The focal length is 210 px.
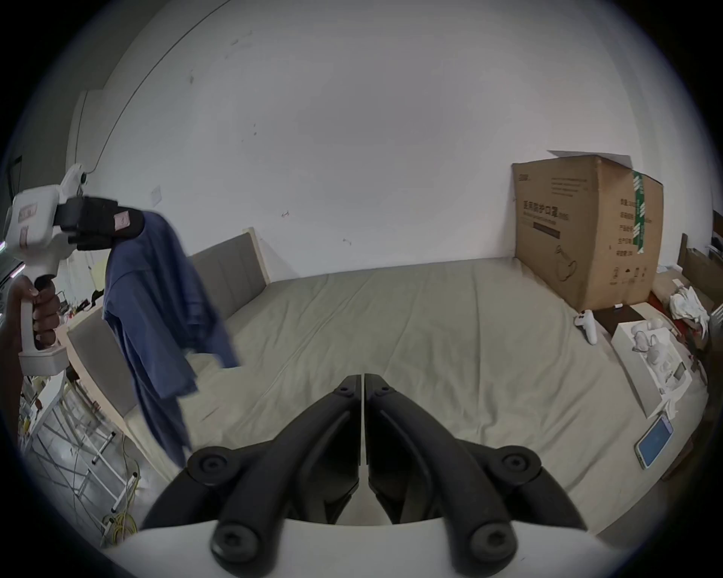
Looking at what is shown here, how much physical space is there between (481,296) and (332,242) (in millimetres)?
808

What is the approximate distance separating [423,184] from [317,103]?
71.6 centimetres

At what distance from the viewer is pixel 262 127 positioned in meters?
0.919

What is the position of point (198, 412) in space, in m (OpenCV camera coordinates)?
(-0.440, 0.332, 0.401)

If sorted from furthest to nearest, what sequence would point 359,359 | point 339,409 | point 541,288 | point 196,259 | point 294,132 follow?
point 294,132 > point 196,259 > point 541,288 > point 359,359 > point 339,409

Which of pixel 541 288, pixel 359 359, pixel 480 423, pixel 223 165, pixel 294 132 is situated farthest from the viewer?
pixel 223 165

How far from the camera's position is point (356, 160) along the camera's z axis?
0.947 meters

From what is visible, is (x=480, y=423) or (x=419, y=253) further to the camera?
(x=419, y=253)

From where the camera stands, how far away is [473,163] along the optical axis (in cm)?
84.1

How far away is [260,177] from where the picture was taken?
3.485 feet

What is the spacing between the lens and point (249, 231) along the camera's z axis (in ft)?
3.857

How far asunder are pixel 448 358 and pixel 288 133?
1.273 metres

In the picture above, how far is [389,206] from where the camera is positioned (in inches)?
40.35

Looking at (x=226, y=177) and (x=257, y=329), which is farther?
(x=226, y=177)

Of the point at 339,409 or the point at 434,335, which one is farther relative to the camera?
the point at 434,335

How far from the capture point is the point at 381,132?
86.2 cm

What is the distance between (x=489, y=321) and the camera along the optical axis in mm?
554

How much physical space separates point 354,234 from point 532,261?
3.008 feet

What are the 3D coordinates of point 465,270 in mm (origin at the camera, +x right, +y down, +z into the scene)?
(482, -87, 915)

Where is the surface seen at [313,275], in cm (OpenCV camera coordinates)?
(-28.7, -8.6, 126.8)

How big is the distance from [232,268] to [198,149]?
1.017 meters

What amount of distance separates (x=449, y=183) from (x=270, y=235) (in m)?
1.055

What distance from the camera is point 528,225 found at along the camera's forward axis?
0.779 m
